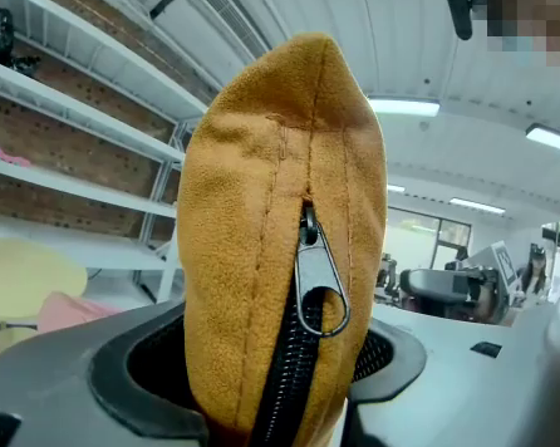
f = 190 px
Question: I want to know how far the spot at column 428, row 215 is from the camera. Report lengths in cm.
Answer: 470.2 cm

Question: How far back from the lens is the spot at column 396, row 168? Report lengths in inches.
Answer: 132.2 in

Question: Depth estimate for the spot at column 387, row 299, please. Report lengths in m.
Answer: 4.247 m

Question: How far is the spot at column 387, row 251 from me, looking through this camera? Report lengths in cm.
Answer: 513.5 cm

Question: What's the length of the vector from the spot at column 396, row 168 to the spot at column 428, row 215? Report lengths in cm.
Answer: 247.4 cm

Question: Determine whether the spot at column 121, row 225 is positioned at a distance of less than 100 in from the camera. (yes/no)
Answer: yes

